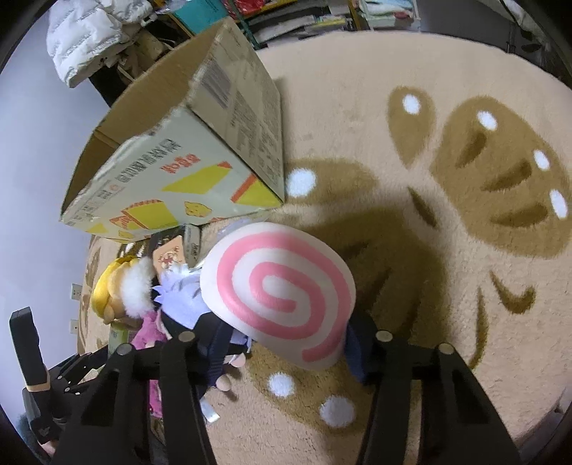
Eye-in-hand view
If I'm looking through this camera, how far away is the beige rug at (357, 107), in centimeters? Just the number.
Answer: 17.0
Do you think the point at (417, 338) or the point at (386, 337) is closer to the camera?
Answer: point at (386, 337)
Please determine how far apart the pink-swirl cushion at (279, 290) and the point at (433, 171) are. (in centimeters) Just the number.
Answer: 13.7
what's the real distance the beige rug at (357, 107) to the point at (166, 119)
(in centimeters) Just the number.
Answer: 16.7
